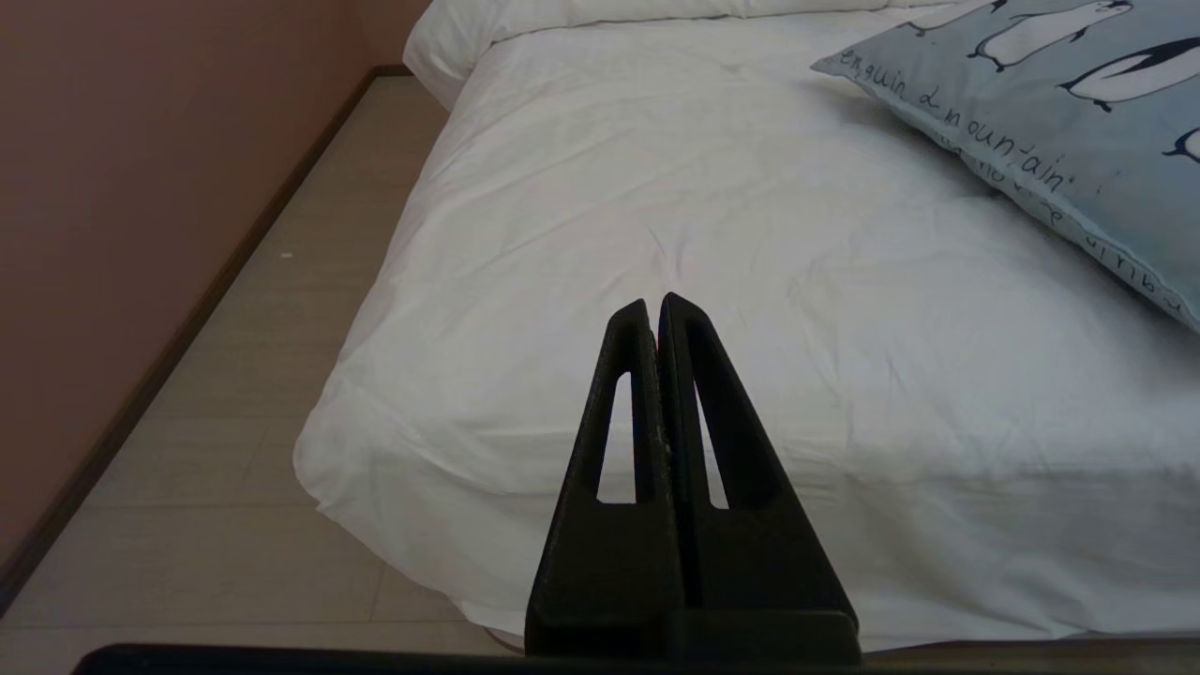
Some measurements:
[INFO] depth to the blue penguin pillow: 20.1 inches
